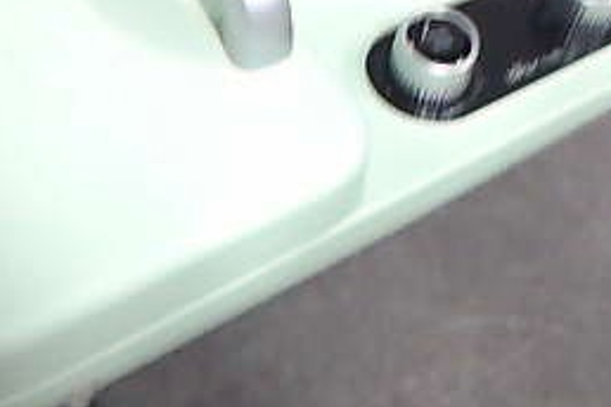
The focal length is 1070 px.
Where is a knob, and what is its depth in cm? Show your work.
Pixel: (434, 50)
Opposite edges: (435, 10), (435, 105)
Size in the image = 105 - 10 = 95 px
Actual size: about 3.8 cm
Distance = focal length * actual size / size in the image = 1070 * 3.8 / 95 = 42.8 cm
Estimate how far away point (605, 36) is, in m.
0.46
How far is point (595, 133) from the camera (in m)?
0.50
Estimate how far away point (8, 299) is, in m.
0.31
